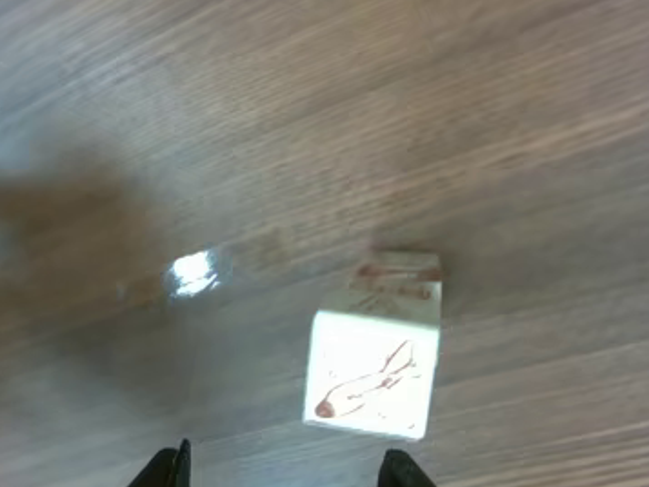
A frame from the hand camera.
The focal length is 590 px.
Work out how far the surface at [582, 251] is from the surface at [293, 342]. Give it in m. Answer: Straight line: 0.130 metres.
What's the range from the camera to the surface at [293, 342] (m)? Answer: 0.276 metres or so.
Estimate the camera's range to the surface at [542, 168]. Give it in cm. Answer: About 24.6 centimetres from the camera.
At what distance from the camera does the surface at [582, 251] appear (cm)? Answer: Looks like 24.8 centimetres.
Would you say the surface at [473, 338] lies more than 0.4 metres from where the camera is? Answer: No
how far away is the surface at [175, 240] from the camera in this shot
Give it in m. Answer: That's 0.277 metres.
